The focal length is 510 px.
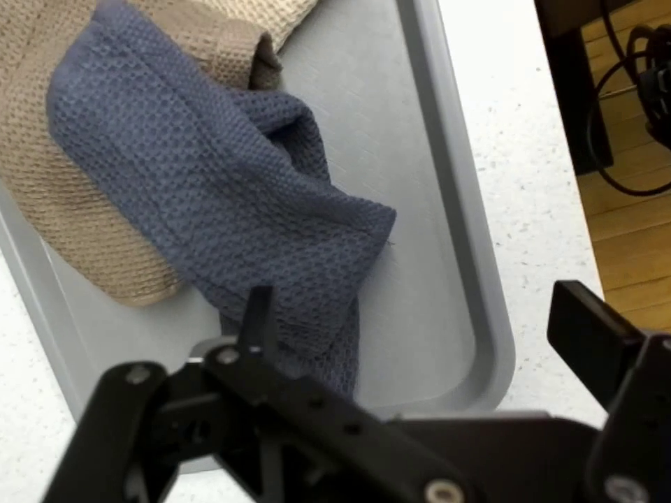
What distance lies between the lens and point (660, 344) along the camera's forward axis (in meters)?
0.109

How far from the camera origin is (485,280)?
29.4cm

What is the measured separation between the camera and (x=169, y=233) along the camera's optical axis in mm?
225

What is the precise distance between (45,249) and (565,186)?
334 millimetres

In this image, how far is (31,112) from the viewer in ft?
0.810

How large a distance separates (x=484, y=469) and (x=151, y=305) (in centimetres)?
30.2

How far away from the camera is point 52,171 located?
0.262 meters

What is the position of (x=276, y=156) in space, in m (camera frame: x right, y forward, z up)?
(-0.026, 0.220, 0.041)

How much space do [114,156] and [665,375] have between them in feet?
0.690

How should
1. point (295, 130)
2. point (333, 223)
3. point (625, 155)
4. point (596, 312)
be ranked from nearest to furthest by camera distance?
point (596, 312) < point (333, 223) < point (295, 130) < point (625, 155)

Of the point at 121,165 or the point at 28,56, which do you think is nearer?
the point at 121,165

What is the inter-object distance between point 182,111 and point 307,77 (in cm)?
9.3

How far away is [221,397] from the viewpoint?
0.107m

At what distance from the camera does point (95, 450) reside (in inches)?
3.30

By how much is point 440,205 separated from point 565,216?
0.228ft

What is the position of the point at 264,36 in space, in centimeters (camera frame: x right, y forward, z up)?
(-3.4, 24.2, 10.3)

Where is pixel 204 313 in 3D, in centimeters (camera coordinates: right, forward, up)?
(-8.8, 34.0, -4.2)

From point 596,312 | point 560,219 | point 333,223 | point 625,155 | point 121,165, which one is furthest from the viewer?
point 625,155

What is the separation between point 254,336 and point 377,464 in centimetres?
5.2

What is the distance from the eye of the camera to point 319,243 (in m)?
0.251

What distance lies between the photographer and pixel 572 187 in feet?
0.949

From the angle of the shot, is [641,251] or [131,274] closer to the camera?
[131,274]

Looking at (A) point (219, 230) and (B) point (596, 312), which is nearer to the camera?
(B) point (596, 312)
